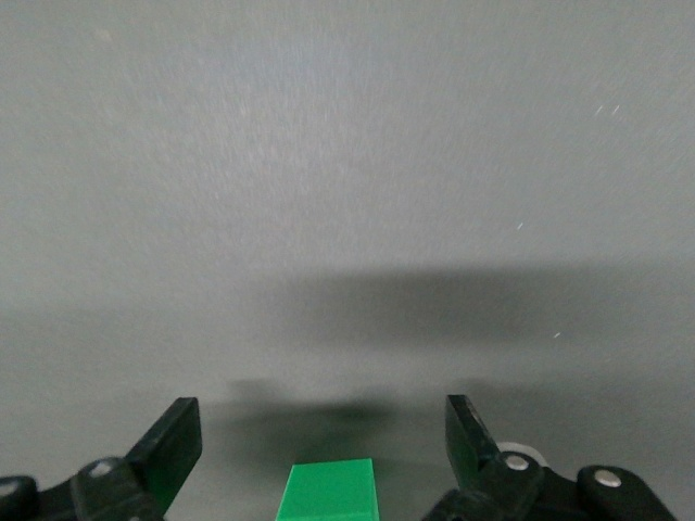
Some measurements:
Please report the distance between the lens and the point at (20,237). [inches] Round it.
7 inches.

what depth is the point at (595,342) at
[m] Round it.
0.17 meters.

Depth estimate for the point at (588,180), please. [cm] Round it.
17 centimeters.

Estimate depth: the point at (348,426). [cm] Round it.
18 centimeters.

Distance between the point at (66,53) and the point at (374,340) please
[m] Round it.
0.17 meters.

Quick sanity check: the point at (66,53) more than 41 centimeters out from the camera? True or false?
False.

